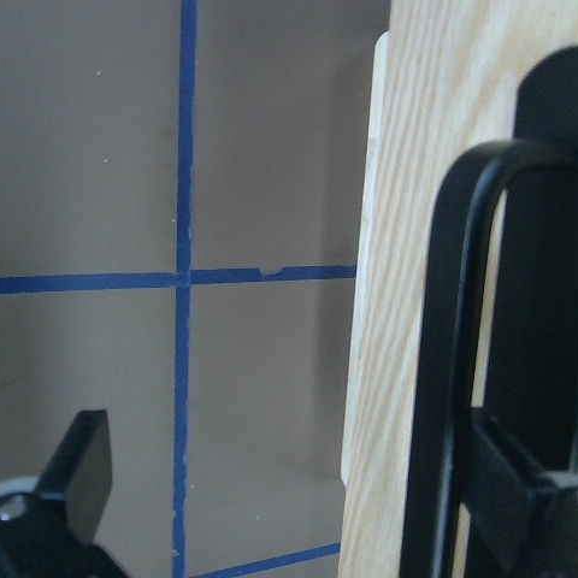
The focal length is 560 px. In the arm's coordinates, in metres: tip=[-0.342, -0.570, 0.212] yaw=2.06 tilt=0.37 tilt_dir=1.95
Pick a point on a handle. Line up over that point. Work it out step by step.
Handle: pixel (443, 361)
Spot straight below the gripper: (140, 271)
Offset right in the image ~ 0.026 m
Offset up in the image ~ 0.028 m (measured parallel to the ground, though from here the point appears below the landing spot)
Image right, in the arm's axes = (cos(yaw), sin(yaw)) = (cos(2.06), sin(2.06)) = (-0.470, 0.883)
Image up, in the arm's axes = (-sin(yaw), cos(yaw)) = (-0.883, -0.470)
Move = offset right * image right + offset up * image up = 0.026 * (-0.470, 0.883) + 0.028 * (-0.883, -0.470) = (-0.037, 0.010) m
New position = tip + move = (-0.342, -0.570) + (-0.037, 0.010) = (-0.379, -0.560) m
Length of the move = sqrt((-0.037)**2 + 0.010**2) = 0.038 m
Lined up before moving (within 0.02 m)? 0.038 >= 0.02, so no
